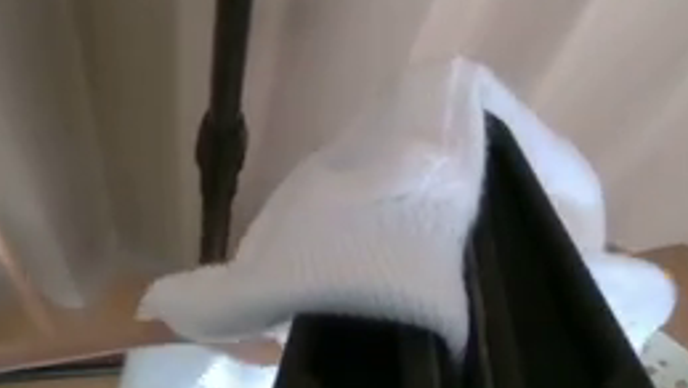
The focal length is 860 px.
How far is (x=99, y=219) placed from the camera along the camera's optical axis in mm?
1197

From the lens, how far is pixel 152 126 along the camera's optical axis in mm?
938

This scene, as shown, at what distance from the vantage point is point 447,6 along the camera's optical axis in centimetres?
78.4

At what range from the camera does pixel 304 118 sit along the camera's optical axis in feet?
3.330

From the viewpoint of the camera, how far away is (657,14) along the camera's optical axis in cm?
84.5

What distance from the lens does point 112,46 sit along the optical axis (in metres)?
0.850

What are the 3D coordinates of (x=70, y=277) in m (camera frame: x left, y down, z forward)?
(0.372, 0.115, 1.203)

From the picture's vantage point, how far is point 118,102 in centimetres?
94.3

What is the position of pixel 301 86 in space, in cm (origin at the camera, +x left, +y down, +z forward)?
(4.5, -12.0, 96.8)

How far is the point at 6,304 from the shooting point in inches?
51.93

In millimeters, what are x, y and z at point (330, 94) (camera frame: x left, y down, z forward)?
(12, -109, 952)

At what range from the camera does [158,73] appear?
2.763ft
